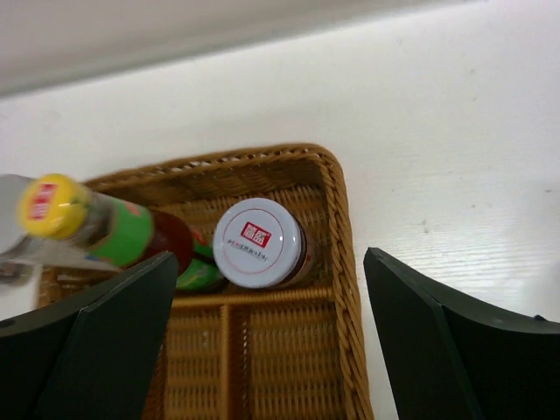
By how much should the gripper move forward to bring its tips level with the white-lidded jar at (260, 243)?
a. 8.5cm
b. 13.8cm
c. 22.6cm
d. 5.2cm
d.
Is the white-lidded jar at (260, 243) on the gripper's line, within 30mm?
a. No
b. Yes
a.
